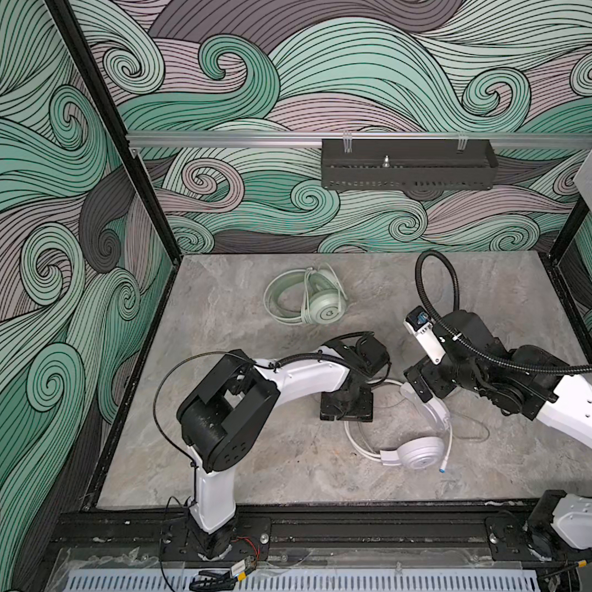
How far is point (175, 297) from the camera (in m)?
1.14
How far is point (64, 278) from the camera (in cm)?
80.0
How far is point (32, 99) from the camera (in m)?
0.72
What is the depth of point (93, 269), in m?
0.89
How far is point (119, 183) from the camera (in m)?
0.99
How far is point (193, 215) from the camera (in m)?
1.18
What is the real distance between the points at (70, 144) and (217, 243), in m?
0.50
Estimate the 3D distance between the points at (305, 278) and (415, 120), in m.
0.49
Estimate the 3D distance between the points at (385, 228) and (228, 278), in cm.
49.5
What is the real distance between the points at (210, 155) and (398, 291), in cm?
62.4
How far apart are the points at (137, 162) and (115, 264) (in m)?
0.27
